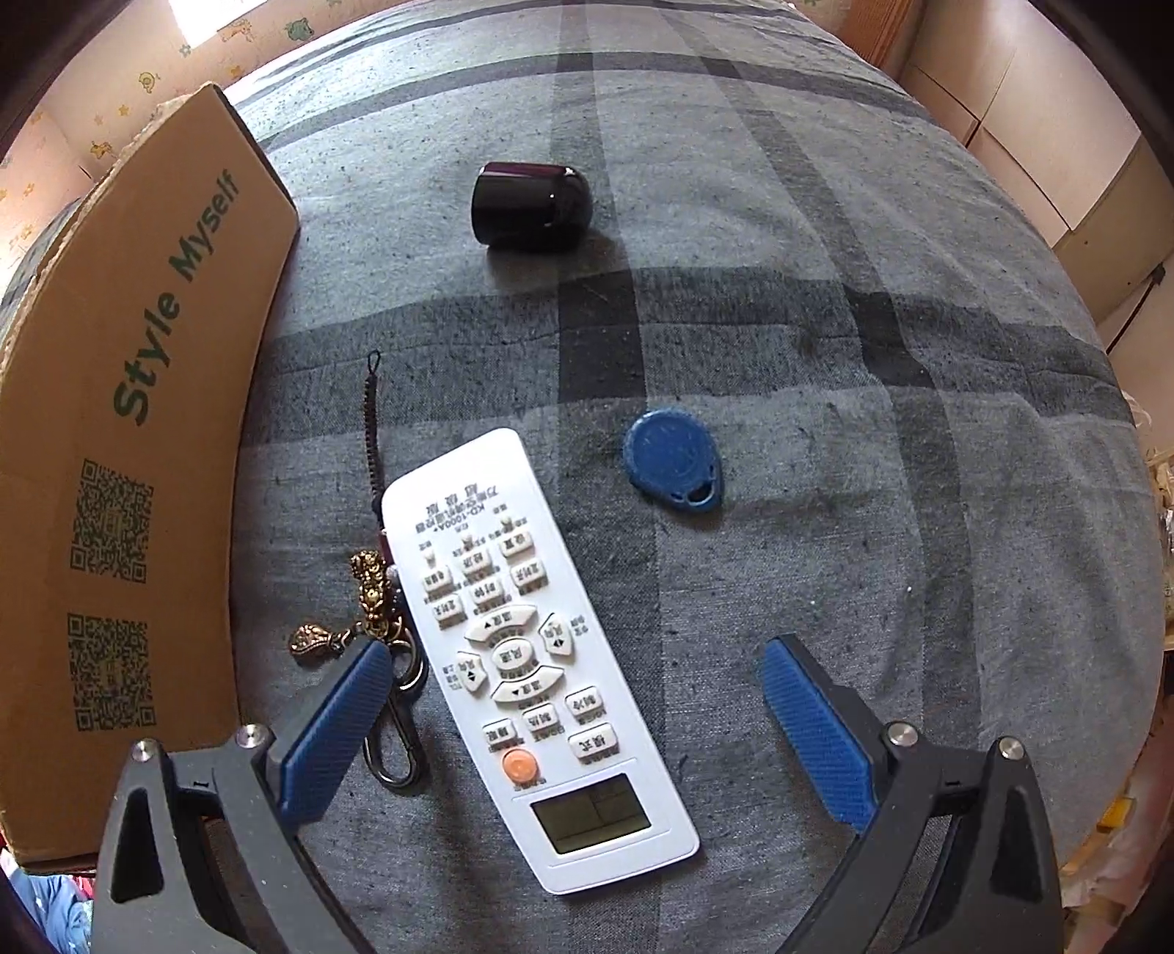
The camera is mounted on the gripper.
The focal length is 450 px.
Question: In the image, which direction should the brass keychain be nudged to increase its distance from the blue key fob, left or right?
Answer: left

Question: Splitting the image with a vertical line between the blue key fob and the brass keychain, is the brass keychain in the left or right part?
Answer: left

